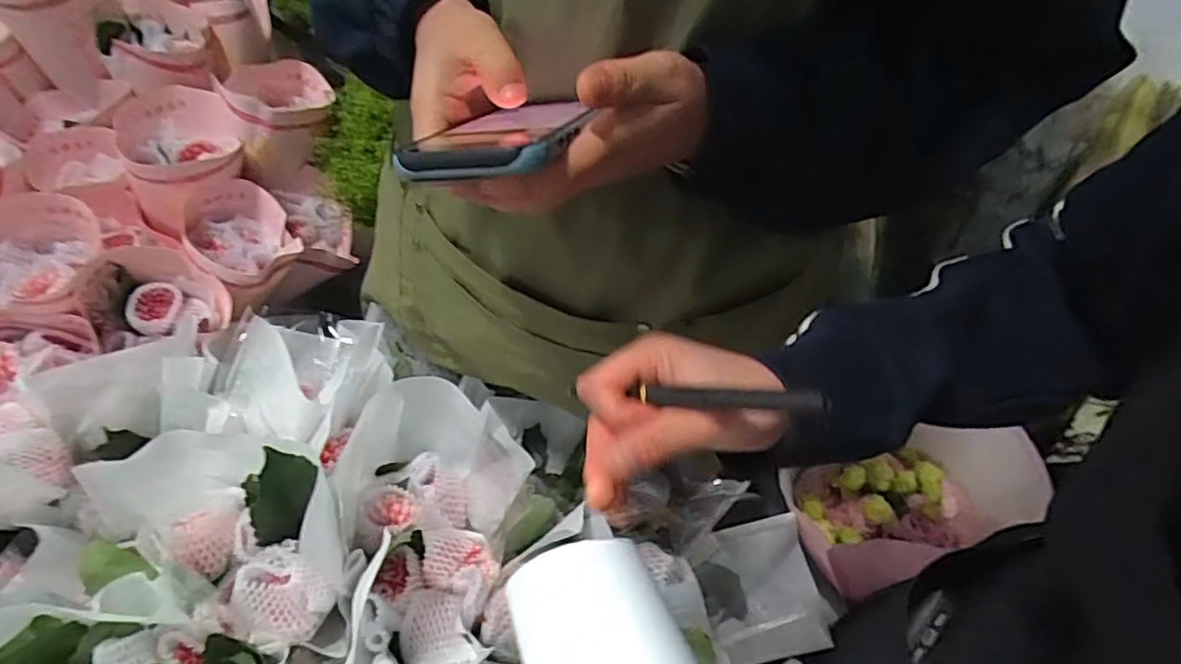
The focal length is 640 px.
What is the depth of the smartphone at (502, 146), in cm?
34.3
